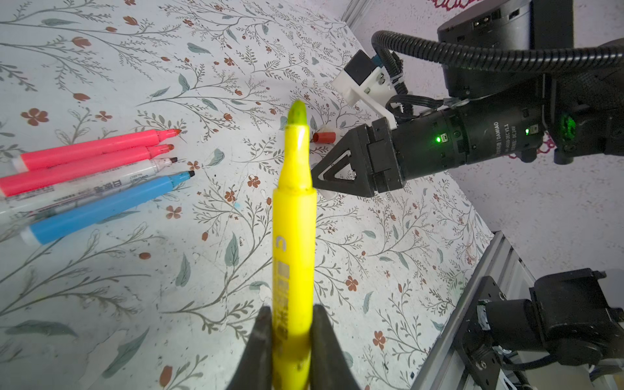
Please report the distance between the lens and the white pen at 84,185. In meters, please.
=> 0.173 m.
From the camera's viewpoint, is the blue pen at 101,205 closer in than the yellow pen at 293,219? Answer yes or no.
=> No.
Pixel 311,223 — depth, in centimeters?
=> 6.8 cm.
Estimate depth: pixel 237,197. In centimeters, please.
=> 24.7 cm.
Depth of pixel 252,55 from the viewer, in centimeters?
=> 38.0 cm.
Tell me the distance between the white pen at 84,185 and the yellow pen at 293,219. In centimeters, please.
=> 19.7 cm.
